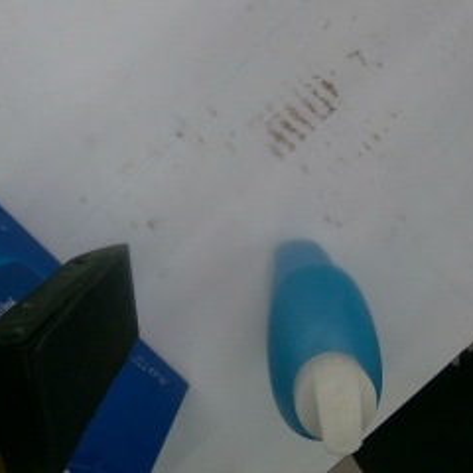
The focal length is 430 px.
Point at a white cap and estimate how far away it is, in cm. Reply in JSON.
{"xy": [334, 387], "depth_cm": 16.3}
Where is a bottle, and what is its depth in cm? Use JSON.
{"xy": [326, 361], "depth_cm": 17.2}
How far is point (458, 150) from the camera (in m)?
0.348
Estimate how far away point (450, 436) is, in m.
0.482
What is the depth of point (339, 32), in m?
0.337
